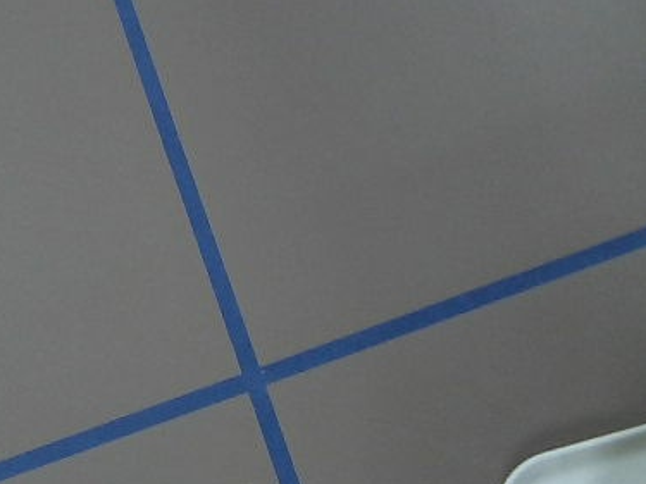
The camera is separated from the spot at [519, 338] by 42.1 cm.
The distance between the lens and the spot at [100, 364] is 42.3 cm.
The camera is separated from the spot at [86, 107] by 45.7 cm.
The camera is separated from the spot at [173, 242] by 43.8 cm.
